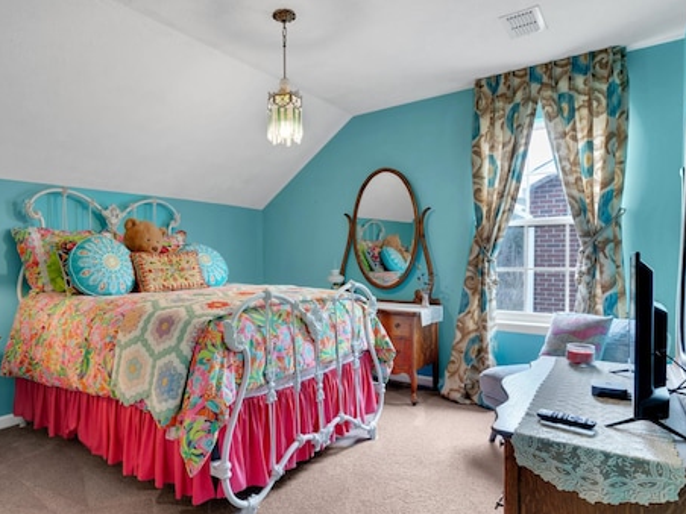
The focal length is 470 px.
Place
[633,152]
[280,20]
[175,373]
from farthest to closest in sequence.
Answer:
[633,152] > [280,20] > [175,373]

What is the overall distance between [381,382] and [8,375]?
239 cm

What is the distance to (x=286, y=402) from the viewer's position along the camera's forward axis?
2.35 meters

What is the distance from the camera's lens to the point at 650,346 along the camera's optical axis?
148 centimetres

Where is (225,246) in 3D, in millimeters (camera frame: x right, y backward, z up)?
(-1204, -4695, 104)

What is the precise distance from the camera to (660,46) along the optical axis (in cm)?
332

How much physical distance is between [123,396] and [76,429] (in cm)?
83

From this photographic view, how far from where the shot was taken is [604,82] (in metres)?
3.41

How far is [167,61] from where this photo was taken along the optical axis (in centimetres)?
301

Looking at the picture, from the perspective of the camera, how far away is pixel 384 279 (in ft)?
14.4

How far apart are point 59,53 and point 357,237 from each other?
2.81 meters

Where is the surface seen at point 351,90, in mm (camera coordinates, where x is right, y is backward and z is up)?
(52, -3947, 1362)

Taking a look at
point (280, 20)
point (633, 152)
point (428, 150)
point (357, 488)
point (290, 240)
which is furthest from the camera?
point (290, 240)

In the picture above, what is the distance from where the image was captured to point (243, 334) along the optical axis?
2.08 m

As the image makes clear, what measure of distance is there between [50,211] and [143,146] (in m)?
0.83

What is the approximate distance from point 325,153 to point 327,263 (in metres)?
1.10

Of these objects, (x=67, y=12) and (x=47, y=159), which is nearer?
(x=67, y=12)

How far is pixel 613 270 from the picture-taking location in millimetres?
3339

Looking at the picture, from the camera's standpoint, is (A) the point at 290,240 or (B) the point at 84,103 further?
(A) the point at 290,240

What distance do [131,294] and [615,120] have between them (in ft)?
11.0

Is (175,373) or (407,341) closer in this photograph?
(175,373)

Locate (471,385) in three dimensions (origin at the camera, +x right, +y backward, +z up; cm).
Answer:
(97, -373, -100)

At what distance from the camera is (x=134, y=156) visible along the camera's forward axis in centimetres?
355
